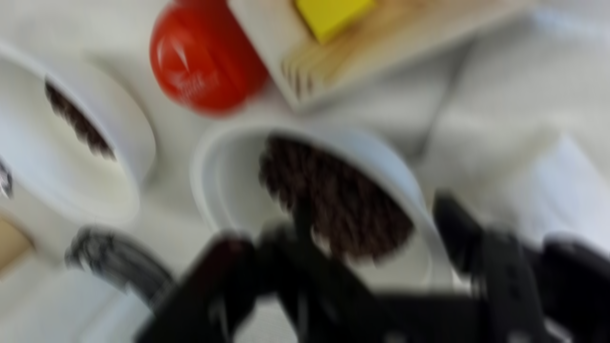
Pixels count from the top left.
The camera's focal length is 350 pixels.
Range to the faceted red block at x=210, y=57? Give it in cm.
The scene depth at the faceted red block at x=210, y=57 is 15.6 cm.
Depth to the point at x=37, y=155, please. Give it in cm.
The z-distance from the camera to the point at x=37, y=155 is 29.5 cm.
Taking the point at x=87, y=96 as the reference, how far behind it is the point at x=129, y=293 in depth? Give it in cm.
The point at x=129, y=293 is more remote from the camera than the point at x=87, y=96 by 17.9 cm.
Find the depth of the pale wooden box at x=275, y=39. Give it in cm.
The pale wooden box at x=275, y=39 sits 12.9 cm from the camera.
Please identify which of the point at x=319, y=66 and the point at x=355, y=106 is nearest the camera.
Between the point at x=319, y=66 and the point at x=355, y=106, the one that comes first in depth is the point at x=319, y=66.
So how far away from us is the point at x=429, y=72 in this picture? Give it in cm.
The z-distance from the camera to the point at x=429, y=72 is 16.7 cm.
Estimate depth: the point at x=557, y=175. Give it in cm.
The point at x=557, y=175 has a depth from the camera of 14.3 cm.
